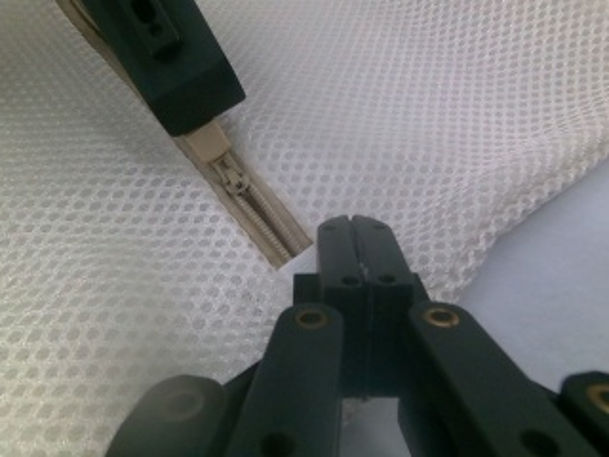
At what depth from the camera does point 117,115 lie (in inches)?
4.74

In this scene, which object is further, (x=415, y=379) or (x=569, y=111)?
(x=569, y=111)

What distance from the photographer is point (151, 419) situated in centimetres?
5.1

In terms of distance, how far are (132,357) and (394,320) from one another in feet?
0.163

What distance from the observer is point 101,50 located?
0.459ft

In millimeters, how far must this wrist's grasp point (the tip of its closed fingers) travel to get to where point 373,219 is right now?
20

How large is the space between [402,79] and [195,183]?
9.2cm

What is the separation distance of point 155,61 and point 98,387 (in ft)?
0.250

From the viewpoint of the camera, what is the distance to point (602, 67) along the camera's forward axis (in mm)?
149

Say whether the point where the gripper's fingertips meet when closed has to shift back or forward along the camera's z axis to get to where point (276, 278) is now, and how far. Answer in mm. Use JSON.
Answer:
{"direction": "back", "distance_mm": 21}

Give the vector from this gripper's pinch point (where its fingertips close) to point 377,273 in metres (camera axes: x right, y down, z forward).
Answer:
(0.002, 0.002, -0.038)

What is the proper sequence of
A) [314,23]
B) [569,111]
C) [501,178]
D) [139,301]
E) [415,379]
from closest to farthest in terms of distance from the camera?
[415,379]
[139,301]
[501,178]
[569,111]
[314,23]

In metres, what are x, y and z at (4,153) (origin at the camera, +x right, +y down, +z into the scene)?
(-0.077, -0.019, 0.107)

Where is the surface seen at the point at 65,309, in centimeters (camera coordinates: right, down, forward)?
(-4.7, 1.6, 8.3)

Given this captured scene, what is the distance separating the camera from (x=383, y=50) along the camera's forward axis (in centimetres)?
16.5

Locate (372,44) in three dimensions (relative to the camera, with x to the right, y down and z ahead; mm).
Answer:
(28, -75, 167)

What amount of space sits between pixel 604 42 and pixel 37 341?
0.204m

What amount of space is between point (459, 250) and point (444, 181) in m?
0.023

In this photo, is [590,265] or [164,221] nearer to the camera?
[164,221]

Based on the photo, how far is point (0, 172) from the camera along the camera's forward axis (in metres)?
0.103

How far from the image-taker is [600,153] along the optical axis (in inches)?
5.10

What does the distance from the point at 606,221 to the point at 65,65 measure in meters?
0.181

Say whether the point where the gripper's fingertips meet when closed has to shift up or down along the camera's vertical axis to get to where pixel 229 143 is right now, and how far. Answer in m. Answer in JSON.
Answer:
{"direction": "up", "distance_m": 0.029}

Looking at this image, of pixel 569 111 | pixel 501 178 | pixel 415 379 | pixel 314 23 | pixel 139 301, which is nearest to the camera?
pixel 415 379

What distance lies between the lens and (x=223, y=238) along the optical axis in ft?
0.317

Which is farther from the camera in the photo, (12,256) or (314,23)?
(314,23)

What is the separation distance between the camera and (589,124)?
127 mm
